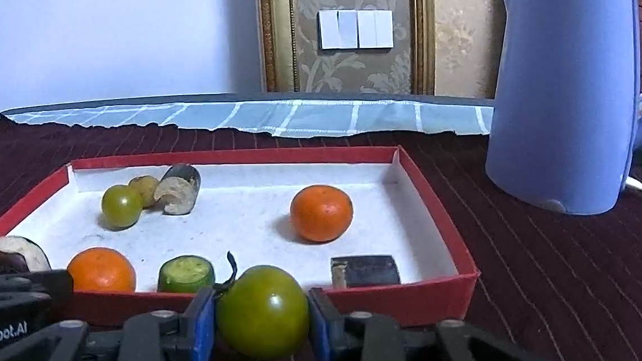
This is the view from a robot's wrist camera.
Suppose the blue jug gets towed away from the green tomato at (263, 312). Which side of the blue jug is at the front, left or right? right
Judging sizes from this photo as if everything were the same distance away, would you overestimate or underestimate the size of the blue jug relative to the green tomato at (263, 312)? underestimate
In the camera's image, would moving the blue jug straight to the left head it toward the green tomato at (263, 312)? yes
If a background remover erased everything farther away than the nearer of the blue jug and the green tomato at (263, 312), would the blue jug be erased? yes
If y coordinates were measured upward from the bottom edge of the photo, which of the green tomato at (263, 312) or the blue jug would have the larger y? the blue jug
